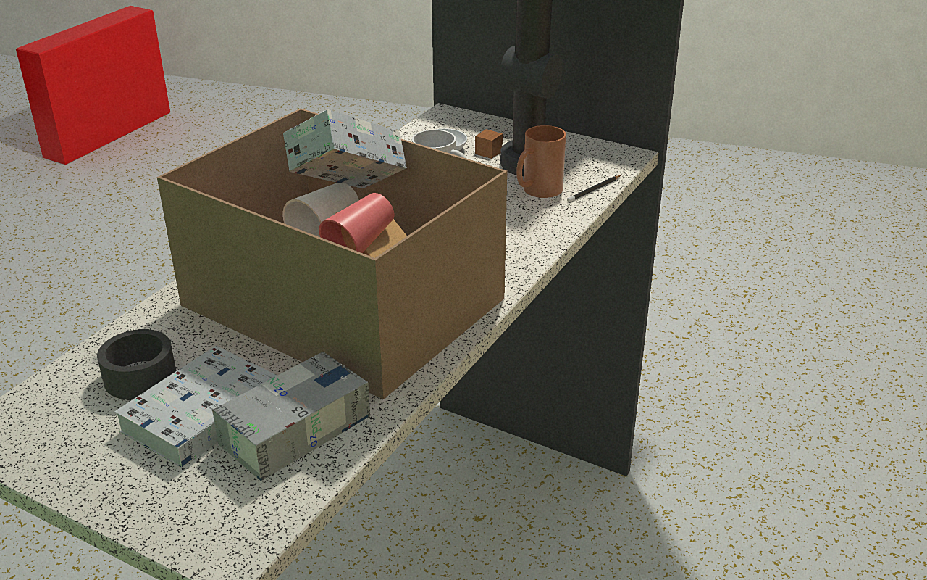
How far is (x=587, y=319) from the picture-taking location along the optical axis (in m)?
2.319

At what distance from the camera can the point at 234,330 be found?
1.517 m

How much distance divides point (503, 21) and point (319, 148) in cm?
77.8

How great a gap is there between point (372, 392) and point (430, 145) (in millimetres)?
674

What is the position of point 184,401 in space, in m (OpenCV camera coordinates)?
(-0.363, 0.144, 1.326)

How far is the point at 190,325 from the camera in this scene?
1.528 meters

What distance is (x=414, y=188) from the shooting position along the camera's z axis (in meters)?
1.586

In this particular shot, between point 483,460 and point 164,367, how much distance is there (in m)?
1.284

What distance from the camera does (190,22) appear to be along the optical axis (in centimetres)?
454.7

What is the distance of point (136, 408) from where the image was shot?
131.4 cm

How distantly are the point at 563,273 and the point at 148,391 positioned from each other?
1.154 m

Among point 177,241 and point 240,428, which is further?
point 177,241

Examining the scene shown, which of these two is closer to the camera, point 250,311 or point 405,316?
point 405,316

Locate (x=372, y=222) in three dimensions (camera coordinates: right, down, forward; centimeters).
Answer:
(-12.5, -9.2, 140.4)

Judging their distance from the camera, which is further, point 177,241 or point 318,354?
point 177,241

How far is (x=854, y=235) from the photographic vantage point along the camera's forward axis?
347.3cm

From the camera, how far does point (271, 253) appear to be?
4.524 ft
